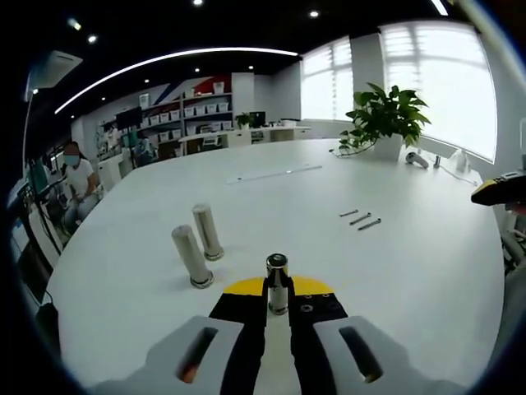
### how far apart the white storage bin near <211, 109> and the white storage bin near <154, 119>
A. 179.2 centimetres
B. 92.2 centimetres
A. 179.2 centimetres

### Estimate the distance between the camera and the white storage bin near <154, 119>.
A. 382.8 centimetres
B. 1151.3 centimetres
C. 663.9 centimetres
A. 382.8 centimetres

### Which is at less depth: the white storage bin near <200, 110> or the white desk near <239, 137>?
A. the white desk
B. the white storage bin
A. the white desk

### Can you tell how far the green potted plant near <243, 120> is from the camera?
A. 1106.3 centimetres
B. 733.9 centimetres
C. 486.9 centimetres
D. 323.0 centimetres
D. 323.0 centimetres

